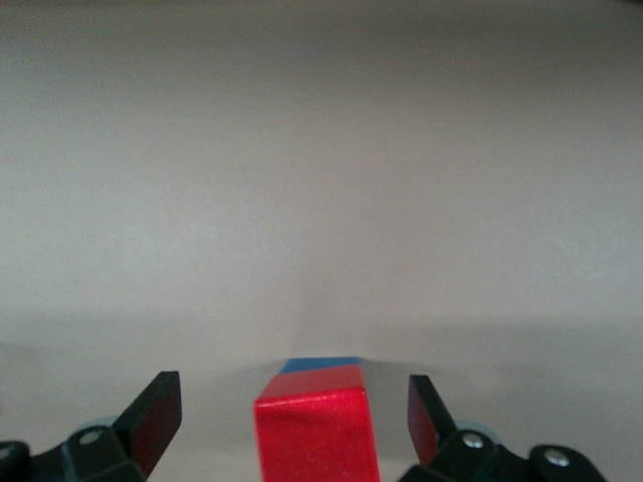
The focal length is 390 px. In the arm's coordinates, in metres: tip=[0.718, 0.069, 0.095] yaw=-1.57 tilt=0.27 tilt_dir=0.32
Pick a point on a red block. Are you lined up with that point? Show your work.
Red block: pixel (313, 427)
Spot straight below the gripper: (319, 351)
Error right in the image ~ 0.005 m
Error up in the image ~ -0.020 m
Image right, in the arm's axes = (cos(yaw), sin(yaw)) = (cos(-1.57), sin(-1.57)) = (0.001, -1.000)
Image up, in the arm's axes = (-sin(yaw), cos(yaw)) = (1.000, 0.001)
Move = error right * image right + error up * image up = 0.005 * (0.001, -1.000) + (-0.020) * (1.000, 0.001) = (-0.020, -0.005) m
New position = tip + move = (0.718, 0.069) + (-0.020, -0.005) = (0.698, 0.064) m
Length of the move = sqrt((-0.020)**2 + (-0.005)**2) = 0.021 m
Lined up (within 0.02 m)? 0.021 >= 0.02, so no
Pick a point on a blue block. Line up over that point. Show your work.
Blue block: pixel (295, 364)
Spot straight below the gripper: (319, 351)
Error right in the image ~ -0.015 m
Error up in the image ~ -0.007 m
Image right, in the arm's axes = (cos(yaw), sin(yaw)) = (cos(-1.57), sin(-1.57)) = (0.001, -1.000)
Image up, in the arm's axes = (-sin(yaw), cos(yaw)) = (1.000, 0.001)
Move = error right * image right + error up * image up = -0.015 * (0.001, -1.000) + (-0.007) * (1.000, 0.001) = (-0.007, 0.015) m
New position = tip + move = (0.718, 0.069) + (-0.007, 0.015) = (0.711, 0.084) m
Length of the move = sqrt((-0.007)**2 + 0.015**2) = 0.017 m
Lined up before the move (within 0.02 m)? 0.017 < 0.02, so yes
